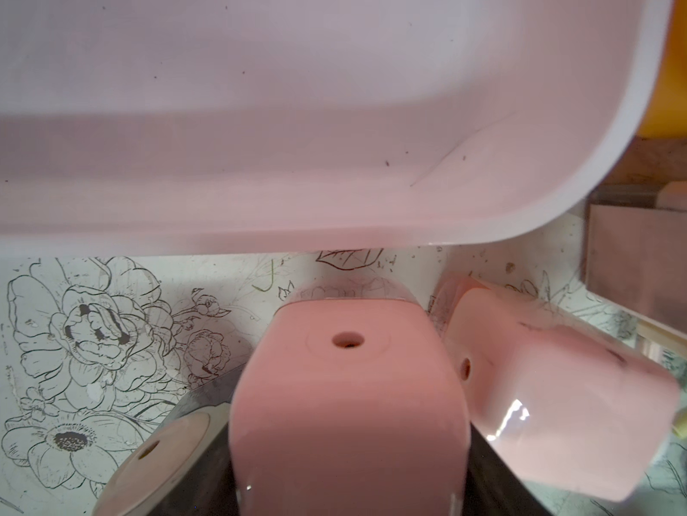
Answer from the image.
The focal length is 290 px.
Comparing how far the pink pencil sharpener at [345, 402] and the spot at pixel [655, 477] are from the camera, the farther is the spot at pixel [655, 477].
